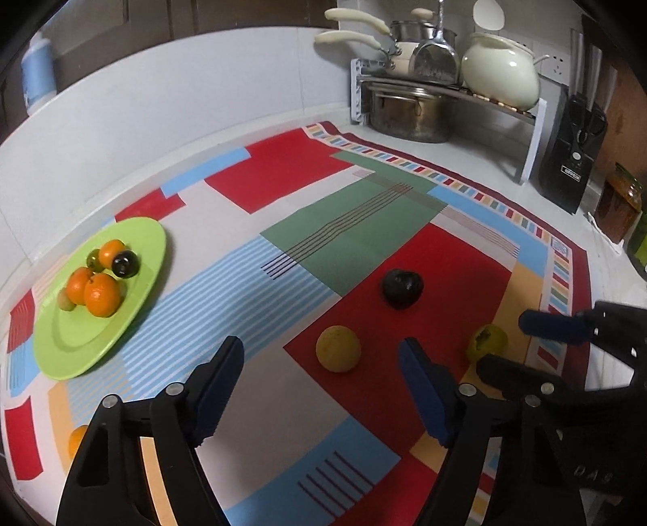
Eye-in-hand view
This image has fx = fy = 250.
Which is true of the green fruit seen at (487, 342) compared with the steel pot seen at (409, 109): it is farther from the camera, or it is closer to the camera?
Closer
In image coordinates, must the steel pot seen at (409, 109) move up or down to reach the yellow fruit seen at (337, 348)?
Down
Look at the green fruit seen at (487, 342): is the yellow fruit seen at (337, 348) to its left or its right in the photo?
Left
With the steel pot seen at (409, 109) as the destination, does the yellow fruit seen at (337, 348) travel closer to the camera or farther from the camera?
Farther
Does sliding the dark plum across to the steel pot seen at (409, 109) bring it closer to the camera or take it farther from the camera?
Farther
